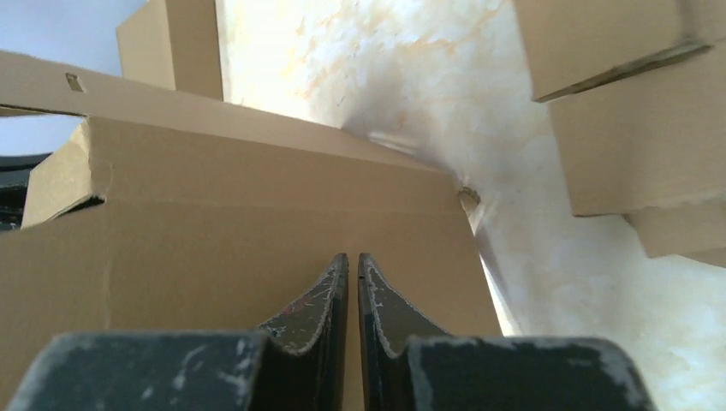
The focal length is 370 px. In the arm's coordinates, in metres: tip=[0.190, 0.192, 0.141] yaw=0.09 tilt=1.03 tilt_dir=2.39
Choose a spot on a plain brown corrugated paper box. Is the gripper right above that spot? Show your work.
Plain brown corrugated paper box: pixel (596, 42)
Where the gripper would land: (353, 259)
Error right in the image ≈ 0.053 m
Error up in the image ≈ 0.090 m
Image right, in the arm's axes = (cos(yaw), sin(yaw)) = (cos(0.09), sin(0.09)) = (0.996, 0.090)
Image up, in the arm's axes = (-sin(yaw), cos(yaw)) = (-0.090, 0.996)
Move = error right × image right + error up × image up = 0.053 × (0.996, 0.090) + 0.090 × (-0.090, 0.996) = (0.045, 0.094) m
Target = tip + move = (0.190, 0.192) + (0.045, 0.094) = (0.235, 0.286) m
Distance to move = √(0.045² + 0.094²) = 0.104 m
Lined up (within 0.02 m)? 0.104 ≥ 0.02, so no
